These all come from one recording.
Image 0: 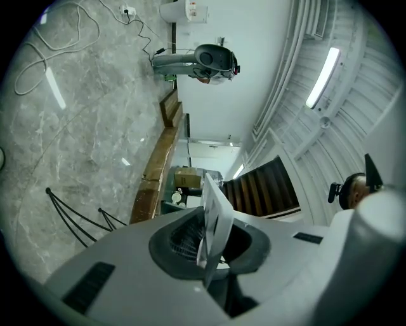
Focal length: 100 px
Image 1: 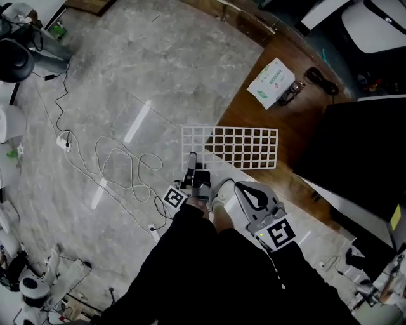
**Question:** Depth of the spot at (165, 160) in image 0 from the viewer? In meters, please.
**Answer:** 1.37

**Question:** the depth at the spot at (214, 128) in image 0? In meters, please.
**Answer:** 3.08

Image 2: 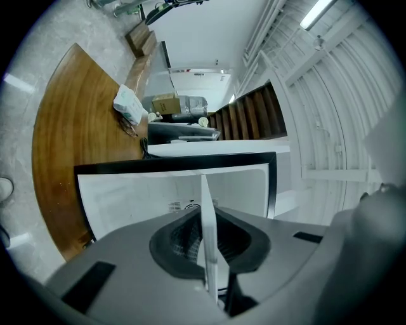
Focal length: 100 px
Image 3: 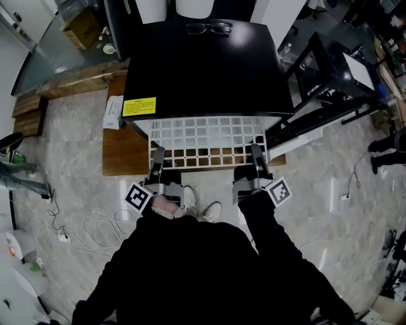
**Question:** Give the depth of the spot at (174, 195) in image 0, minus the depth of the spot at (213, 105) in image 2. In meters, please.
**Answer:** -3.20

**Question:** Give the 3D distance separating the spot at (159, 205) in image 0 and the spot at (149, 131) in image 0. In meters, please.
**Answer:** 1.06

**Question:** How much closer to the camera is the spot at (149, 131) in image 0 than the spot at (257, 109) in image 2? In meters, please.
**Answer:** 0.70

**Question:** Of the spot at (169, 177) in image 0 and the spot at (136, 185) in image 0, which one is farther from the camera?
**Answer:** spot at (169, 177) in image 0

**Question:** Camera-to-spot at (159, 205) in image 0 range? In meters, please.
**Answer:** 1.07

